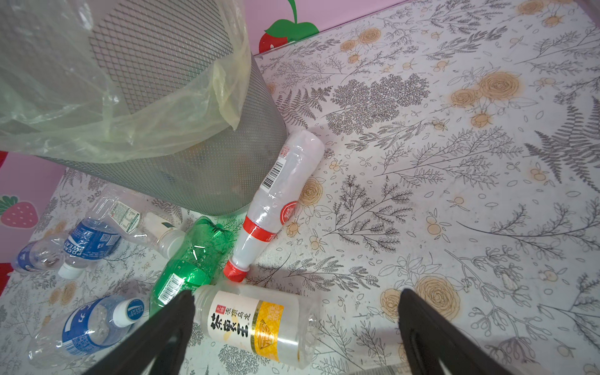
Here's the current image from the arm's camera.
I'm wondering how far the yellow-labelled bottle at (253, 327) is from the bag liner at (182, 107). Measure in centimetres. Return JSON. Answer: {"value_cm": 19.8}
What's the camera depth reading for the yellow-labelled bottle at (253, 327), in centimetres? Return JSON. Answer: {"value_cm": 20.7}
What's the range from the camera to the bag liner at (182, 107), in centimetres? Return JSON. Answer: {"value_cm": 15.8}
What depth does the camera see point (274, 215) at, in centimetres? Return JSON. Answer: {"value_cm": 26.6}
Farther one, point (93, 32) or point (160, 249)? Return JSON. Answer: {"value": "point (160, 249)"}
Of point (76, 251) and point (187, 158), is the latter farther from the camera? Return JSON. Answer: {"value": false}
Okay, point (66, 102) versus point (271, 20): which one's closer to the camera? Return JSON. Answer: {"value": "point (66, 102)"}
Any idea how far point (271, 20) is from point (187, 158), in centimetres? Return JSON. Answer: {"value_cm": 41.1}
